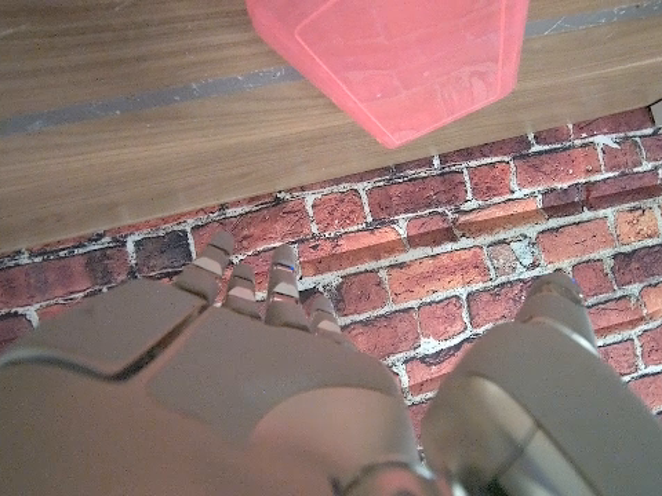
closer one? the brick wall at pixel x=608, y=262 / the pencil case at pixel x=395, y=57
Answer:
pencil case
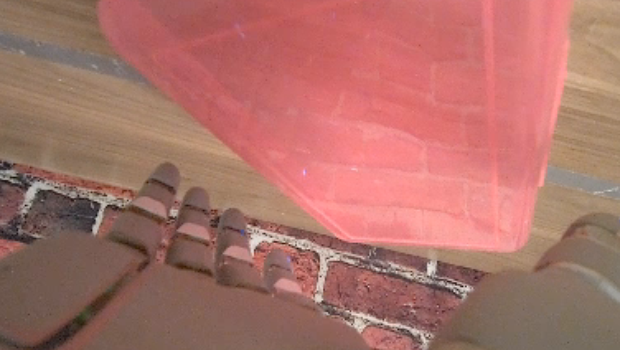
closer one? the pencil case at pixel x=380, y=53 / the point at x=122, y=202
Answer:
pencil case at pixel x=380, y=53
